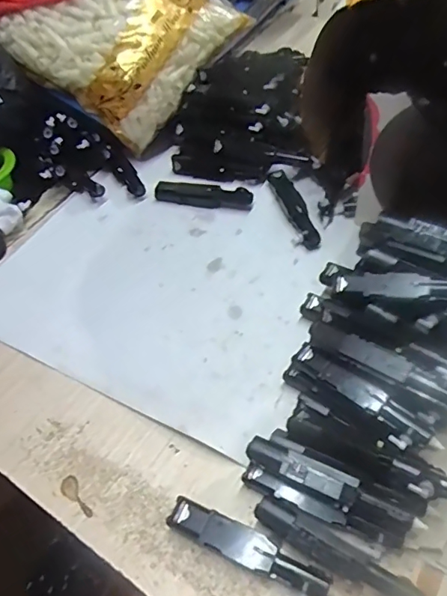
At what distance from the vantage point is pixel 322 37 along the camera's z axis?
0.45m

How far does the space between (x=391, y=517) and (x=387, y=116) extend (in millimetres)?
313

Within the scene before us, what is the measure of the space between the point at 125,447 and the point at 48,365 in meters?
0.12

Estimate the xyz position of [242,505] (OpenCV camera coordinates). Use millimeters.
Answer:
(16, 160, 376)

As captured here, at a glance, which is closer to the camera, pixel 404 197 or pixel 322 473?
pixel 322 473

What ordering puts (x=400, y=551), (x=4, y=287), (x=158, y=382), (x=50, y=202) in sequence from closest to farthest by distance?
(x=400, y=551) < (x=158, y=382) < (x=4, y=287) < (x=50, y=202)

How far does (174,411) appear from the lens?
1.392ft

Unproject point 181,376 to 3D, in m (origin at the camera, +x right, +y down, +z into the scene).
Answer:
(-0.038, 0.072, 0.446)

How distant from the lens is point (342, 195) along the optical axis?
0.55 meters

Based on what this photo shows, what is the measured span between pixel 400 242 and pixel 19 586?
2.946ft

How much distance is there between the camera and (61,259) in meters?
0.56

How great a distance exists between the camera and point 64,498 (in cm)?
39.4

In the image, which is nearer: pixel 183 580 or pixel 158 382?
pixel 183 580

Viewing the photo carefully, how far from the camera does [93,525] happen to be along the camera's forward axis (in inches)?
14.87

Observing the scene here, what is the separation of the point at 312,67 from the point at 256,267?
21.6 centimetres

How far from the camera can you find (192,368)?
44.9cm

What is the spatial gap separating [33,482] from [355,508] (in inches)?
10.09

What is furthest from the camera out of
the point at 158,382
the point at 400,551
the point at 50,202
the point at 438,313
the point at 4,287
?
the point at 50,202

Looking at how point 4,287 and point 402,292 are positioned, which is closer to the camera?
point 402,292

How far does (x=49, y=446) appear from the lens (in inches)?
16.56

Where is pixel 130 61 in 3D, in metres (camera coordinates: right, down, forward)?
(-0.111, -0.284, 0.564)

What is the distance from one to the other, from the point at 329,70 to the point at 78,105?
1.023 ft

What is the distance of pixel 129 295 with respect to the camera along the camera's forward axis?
51.4 cm
